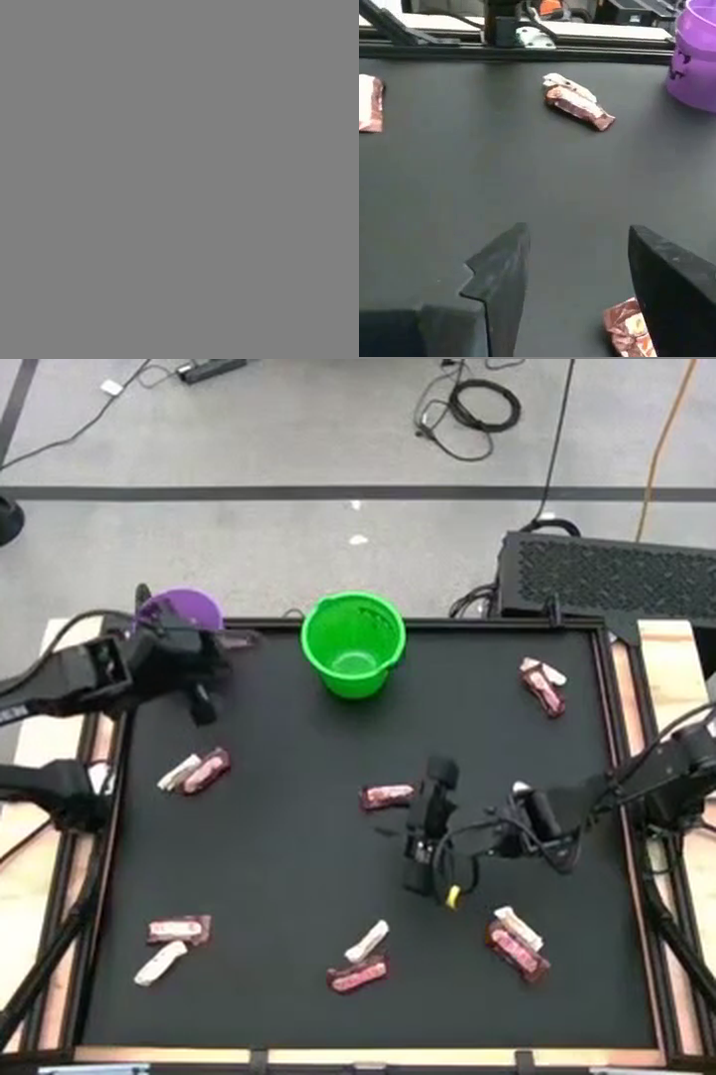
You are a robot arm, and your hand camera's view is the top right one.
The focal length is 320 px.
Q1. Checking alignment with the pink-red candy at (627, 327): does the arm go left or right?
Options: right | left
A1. right

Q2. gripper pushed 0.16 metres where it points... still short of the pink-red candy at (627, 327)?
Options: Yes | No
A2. No

